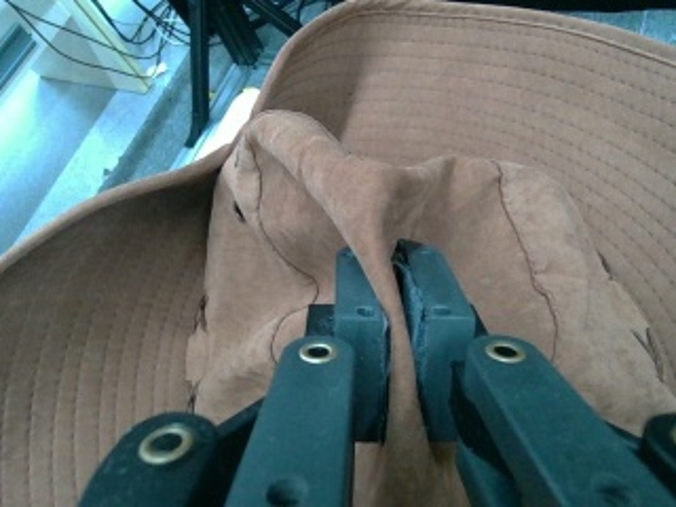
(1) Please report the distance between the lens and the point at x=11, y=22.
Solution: 112.4 centimeters
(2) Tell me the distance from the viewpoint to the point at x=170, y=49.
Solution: 159.7 centimeters
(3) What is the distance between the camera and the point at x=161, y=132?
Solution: 144.1 centimeters
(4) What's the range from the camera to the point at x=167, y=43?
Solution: 160.7 centimeters
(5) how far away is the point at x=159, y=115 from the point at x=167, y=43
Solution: 32.6 centimeters
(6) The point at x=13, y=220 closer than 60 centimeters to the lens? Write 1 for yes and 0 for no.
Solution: 0
